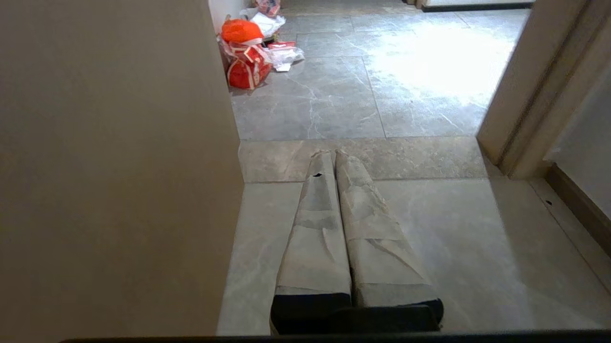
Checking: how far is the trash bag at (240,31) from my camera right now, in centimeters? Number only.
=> 145.7
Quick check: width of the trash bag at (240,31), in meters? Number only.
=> 0.114
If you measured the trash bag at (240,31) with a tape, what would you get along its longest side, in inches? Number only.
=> 7.7
